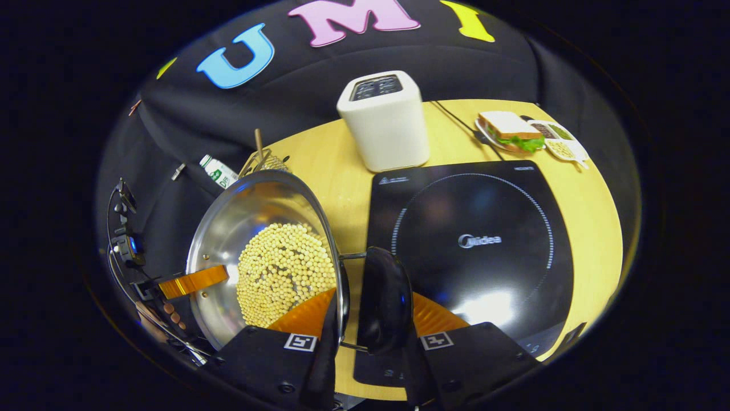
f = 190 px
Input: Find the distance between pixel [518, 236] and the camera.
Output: Depth: 15.8 centimetres.
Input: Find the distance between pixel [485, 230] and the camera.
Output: Depth: 17.9 centimetres.
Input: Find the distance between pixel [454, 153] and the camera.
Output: Depth: 31.3 centimetres.
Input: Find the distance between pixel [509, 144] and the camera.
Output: Depth: 24.7 centimetres.
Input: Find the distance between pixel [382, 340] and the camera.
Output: Depth: 7.6 centimetres.
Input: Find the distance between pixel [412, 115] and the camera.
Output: Depth: 22.1 centimetres.
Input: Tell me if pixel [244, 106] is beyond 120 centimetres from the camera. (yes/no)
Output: No.
